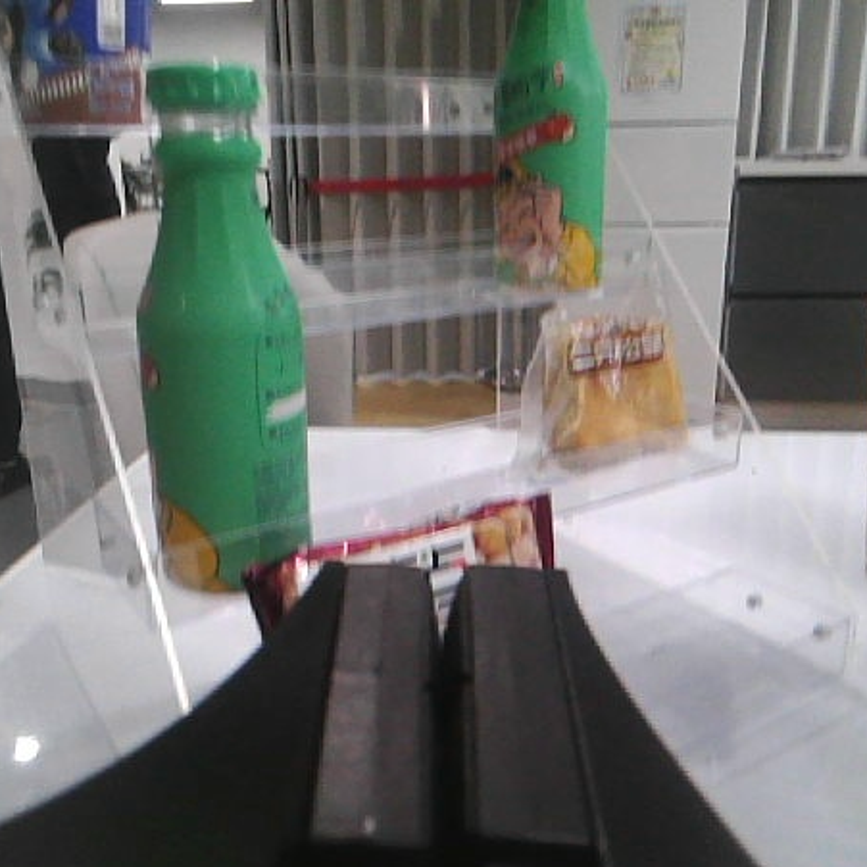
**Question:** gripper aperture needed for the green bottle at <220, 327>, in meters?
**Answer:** 0.062 meters

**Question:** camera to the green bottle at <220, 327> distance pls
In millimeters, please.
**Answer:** 361 millimeters

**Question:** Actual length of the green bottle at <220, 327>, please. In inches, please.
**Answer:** 7.9 inches

